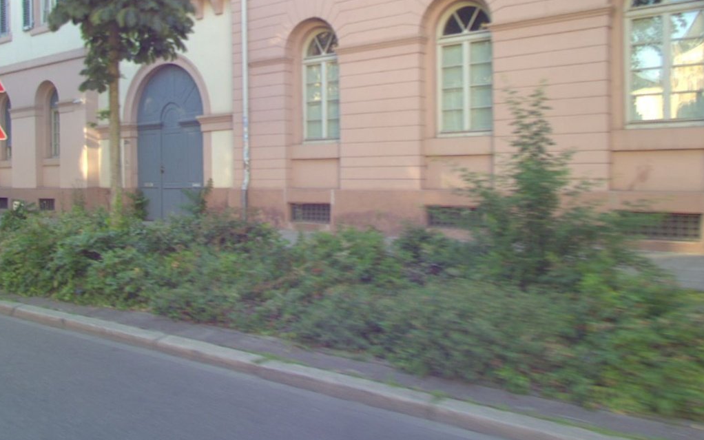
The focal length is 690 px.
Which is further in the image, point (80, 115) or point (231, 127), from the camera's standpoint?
point (80, 115)

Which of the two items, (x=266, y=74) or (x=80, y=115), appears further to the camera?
(x=80, y=115)

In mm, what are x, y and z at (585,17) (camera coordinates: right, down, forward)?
(3439, -2939, 10612)

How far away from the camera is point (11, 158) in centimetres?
1998

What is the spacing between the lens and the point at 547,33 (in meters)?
10.9

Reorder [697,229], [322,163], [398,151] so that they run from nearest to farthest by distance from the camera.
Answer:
1. [697,229]
2. [398,151]
3. [322,163]

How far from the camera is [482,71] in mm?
12178

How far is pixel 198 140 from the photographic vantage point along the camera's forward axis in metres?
16.2

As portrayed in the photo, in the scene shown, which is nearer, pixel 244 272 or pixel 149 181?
pixel 244 272

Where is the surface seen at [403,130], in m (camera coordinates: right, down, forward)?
(0.89, -1.56, 12.44)

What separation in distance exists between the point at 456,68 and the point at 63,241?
7.26 meters

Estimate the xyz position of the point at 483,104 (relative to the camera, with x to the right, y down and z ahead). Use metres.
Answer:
(2.21, -1.94, 12.12)

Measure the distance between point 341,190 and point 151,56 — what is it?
15.4 feet

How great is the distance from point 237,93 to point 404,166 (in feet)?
14.3

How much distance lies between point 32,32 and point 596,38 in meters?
15.8

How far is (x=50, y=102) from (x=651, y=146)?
1617 cm

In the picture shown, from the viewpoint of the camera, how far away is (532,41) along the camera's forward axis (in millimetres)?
11098

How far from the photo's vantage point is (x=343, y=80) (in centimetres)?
1307

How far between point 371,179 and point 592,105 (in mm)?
3986

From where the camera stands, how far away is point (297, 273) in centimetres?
802

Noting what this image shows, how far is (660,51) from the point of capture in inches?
417

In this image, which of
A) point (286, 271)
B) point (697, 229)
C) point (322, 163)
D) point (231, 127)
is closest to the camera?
point (286, 271)

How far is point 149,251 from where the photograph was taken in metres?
9.68
